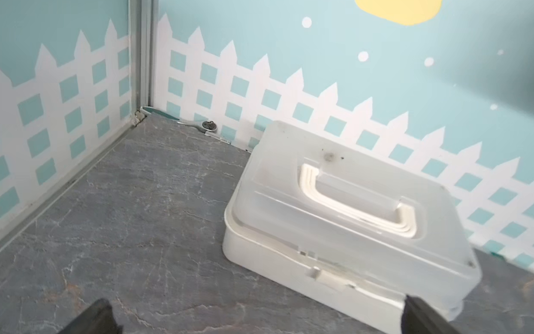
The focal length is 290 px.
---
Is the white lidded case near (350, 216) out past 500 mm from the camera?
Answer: no
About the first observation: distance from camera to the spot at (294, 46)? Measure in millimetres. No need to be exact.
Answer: 441 mm
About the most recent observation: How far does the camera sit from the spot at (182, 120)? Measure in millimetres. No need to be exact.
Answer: 545 mm
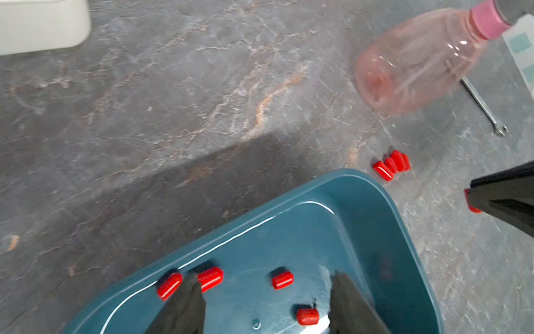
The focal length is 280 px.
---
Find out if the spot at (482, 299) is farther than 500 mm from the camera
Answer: no
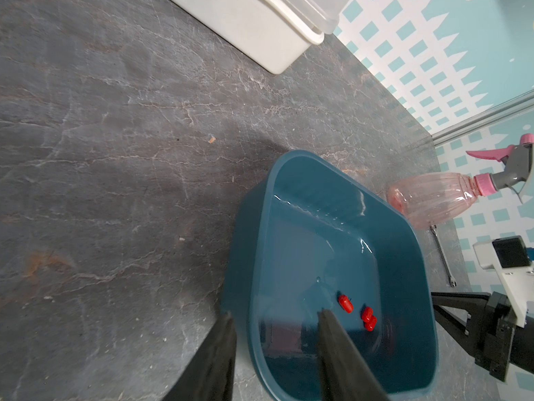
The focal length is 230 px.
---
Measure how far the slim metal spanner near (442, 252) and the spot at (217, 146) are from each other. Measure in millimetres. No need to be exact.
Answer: 540 mm
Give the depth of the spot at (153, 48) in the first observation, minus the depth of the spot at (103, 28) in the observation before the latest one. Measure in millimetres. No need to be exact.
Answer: 267 mm
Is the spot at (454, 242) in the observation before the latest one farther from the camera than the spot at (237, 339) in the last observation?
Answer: yes
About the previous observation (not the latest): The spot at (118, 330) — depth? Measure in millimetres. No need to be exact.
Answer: 195 mm
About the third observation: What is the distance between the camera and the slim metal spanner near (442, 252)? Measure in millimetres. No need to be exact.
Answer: 496 mm
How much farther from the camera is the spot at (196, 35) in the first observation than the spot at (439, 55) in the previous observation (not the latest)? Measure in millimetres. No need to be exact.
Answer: 216 mm
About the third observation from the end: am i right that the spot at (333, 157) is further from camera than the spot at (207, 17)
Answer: no
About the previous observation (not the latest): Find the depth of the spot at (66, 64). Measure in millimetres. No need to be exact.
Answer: 206 mm
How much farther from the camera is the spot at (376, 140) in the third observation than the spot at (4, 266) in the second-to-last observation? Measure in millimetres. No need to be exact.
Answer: 264 mm
